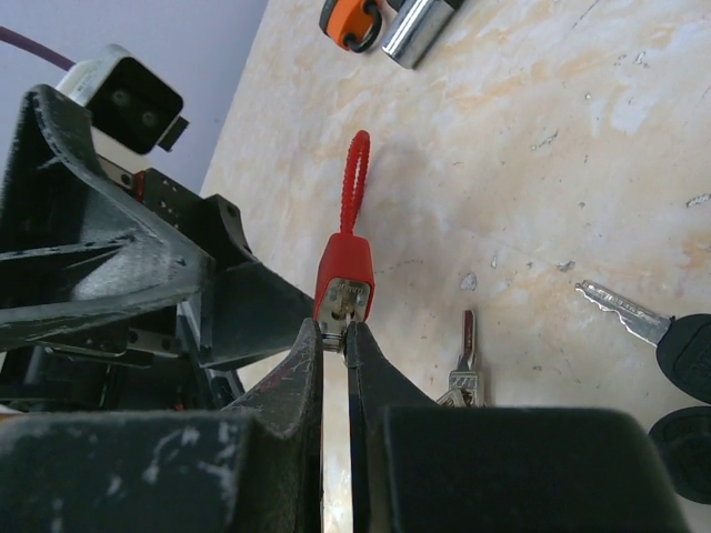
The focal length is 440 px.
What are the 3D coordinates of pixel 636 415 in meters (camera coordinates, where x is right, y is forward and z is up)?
(0.083, 0.127, -0.043)

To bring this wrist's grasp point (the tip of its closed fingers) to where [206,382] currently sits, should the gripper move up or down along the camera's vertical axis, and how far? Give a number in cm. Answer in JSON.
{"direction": "down", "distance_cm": 8.5}

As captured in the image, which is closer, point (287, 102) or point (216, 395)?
point (216, 395)

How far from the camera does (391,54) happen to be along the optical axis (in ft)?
0.818

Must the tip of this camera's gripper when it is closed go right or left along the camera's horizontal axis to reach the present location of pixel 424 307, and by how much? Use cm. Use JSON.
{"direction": "right", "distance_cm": 3.7}

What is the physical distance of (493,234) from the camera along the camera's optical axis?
0.185m

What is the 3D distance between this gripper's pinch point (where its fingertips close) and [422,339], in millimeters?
66

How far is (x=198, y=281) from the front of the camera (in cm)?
12.5

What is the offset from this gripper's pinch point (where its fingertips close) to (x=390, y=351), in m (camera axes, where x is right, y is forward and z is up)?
(0.021, 0.070, -0.021)

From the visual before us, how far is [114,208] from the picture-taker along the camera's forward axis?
14.6 centimetres

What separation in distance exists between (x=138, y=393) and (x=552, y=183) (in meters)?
0.385

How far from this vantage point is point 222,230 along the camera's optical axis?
0.237 m

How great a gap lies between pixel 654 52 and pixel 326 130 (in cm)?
22.9

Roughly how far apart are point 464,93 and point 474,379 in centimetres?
14.1

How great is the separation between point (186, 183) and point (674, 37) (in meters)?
0.643

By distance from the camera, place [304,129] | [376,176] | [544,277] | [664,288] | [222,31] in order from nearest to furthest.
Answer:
[664,288], [544,277], [376,176], [304,129], [222,31]

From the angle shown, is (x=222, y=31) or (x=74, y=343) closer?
(x=74, y=343)

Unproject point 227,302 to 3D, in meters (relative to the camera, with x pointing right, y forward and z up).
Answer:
(-0.064, 0.218, -0.016)

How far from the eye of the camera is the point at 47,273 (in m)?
0.148

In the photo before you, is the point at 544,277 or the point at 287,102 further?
the point at 287,102

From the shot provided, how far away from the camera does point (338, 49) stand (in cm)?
35.5

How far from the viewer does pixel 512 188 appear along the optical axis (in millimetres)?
182

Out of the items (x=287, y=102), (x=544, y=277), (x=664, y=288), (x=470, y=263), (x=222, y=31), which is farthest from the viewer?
(x=222, y=31)

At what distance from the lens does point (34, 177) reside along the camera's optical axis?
161mm

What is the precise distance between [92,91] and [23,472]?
0.234 m

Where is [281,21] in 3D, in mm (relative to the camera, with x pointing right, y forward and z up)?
(-85, 496, 286)

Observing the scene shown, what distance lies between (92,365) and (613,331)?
0.384 metres
